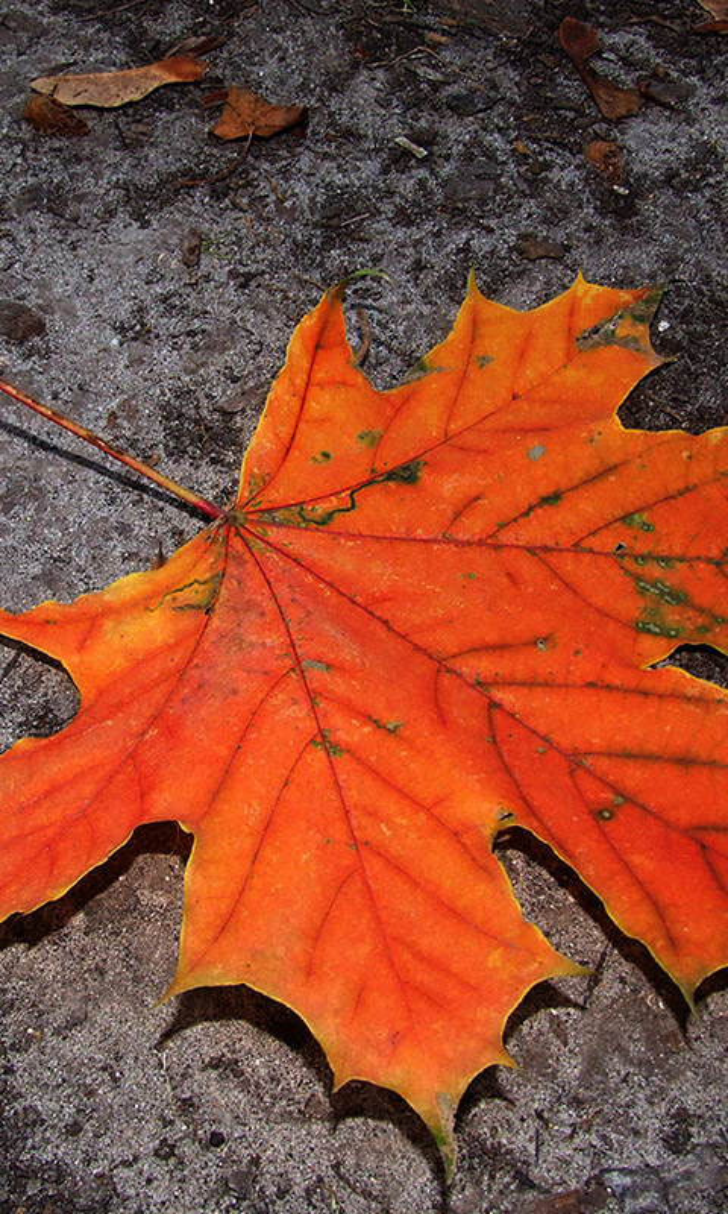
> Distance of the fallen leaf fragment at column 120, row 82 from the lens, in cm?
41.9 cm
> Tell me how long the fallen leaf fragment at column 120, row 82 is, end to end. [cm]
4.3 cm
